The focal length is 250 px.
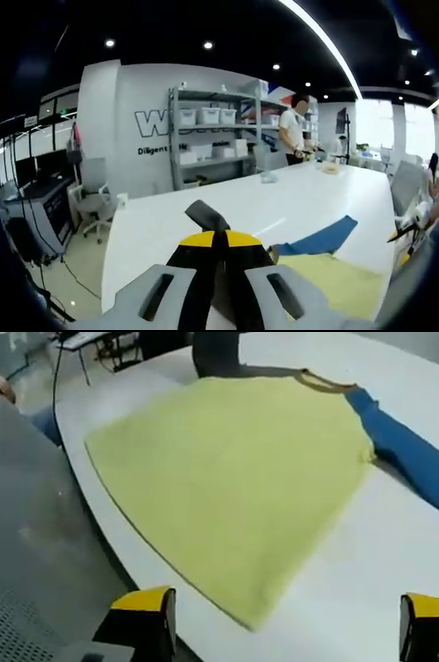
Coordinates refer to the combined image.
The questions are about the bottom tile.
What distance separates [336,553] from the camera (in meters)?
0.199

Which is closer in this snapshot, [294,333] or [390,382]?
[390,382]

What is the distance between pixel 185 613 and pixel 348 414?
1.155ft

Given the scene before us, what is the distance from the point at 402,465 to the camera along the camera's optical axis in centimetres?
24.2

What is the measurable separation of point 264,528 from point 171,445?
0.176 m

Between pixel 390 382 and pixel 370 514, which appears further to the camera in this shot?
pixel 390 382

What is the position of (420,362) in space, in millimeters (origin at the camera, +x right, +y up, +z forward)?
(710, 501, 598)

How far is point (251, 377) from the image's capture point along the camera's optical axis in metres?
0.448

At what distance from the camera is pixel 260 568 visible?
7.90 inches

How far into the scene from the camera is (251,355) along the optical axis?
581mm

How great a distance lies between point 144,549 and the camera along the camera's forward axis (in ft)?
0.751

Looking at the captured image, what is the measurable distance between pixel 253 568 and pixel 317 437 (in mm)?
200

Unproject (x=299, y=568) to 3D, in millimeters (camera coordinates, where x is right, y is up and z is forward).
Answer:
(64, -61, 195)

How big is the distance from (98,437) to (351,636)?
16.42 inches

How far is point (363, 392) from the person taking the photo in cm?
37.5

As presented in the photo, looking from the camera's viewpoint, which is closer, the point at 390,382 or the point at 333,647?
the point at 333,647

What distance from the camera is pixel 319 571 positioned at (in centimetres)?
19.1
